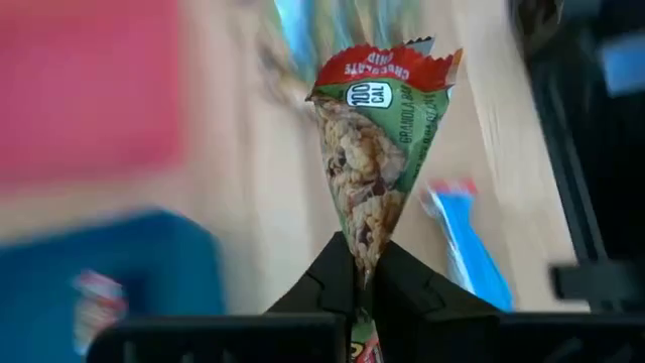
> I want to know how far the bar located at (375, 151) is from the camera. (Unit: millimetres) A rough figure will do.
83 mm.
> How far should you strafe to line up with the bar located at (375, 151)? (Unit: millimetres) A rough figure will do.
Roughly 3 mm to the right.
